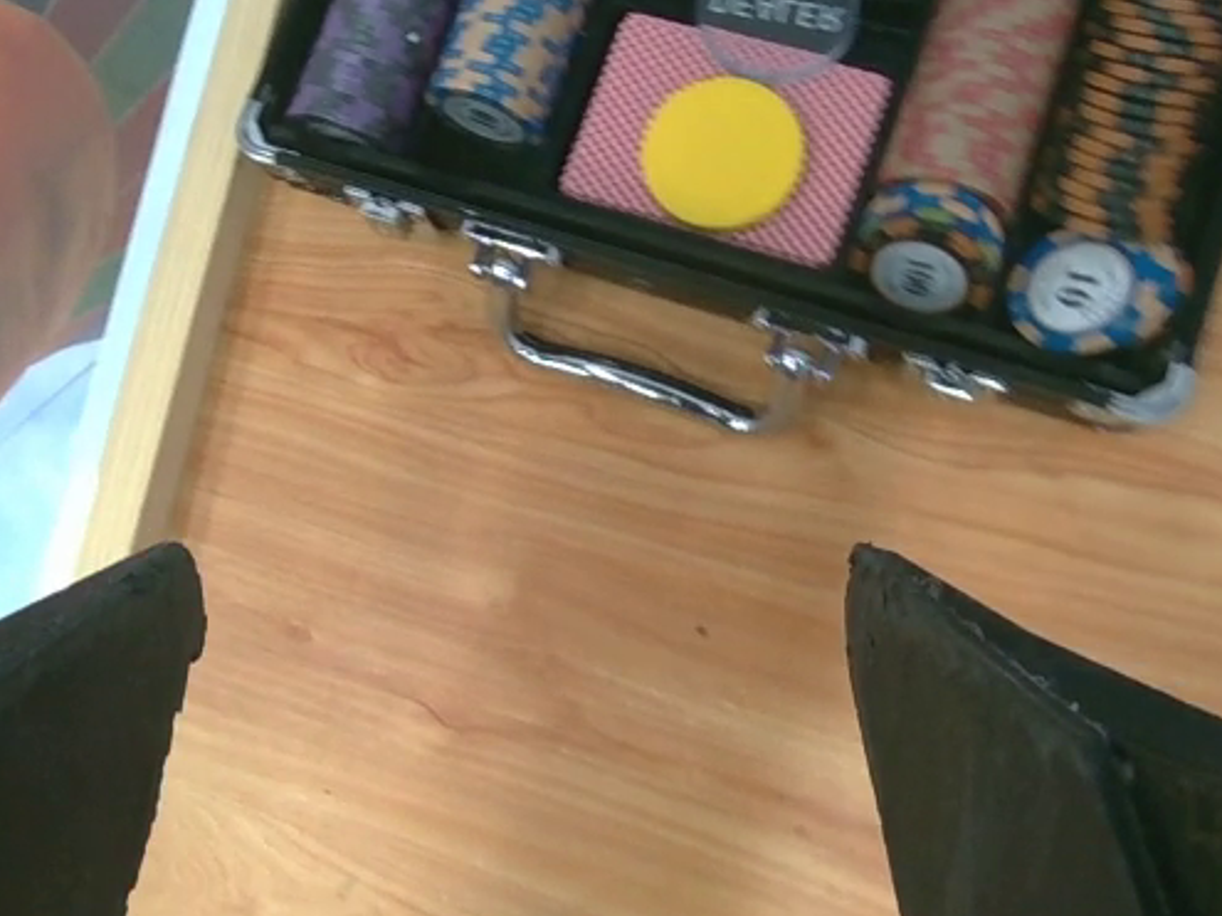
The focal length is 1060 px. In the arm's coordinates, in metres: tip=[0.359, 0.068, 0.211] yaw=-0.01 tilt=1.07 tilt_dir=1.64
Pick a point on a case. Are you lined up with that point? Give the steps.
Case: pixel (465, 188)
Spot straight below the gripper: (631, 613)
Error right in the picture ~ -0.046 m
Error up in the picture ~ 0.129 m
Picture right, in the arm's axes = (cos(yaw), sin(yaw)) = (cos(-0.01), sin(-0.01)) = (1.000, -0.010)
Picture up, in the arm's axes = (-sin(yaw), cos(yaw)) = (0.010, 1.000)
Move = error right * picture right + error up * picture up = -0.046 * (1.000, -0.010) + 0.129 * (0.010, 1.000) = (-0.045, 0.129) m
Goal = tip + move = (0.359, 0.068) + (-0.045, 0.129) = (0.314, 0.197) m
Length of the move = sqrt((-0.045)**2 + 0.129**2) = 0.137 m
Lined up (within 0.02 m)? 0.137 >= 0.02, so no
